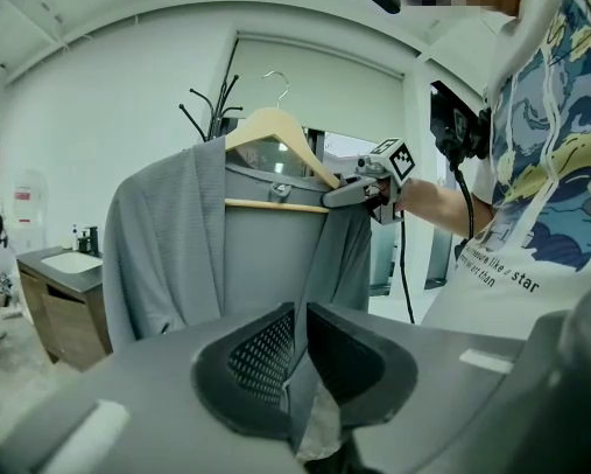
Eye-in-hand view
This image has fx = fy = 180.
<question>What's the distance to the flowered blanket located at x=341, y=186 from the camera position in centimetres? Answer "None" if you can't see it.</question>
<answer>None</answer>
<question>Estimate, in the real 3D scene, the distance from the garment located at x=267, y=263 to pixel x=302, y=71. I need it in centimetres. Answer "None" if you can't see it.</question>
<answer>approximately 146.0 cm</answer>
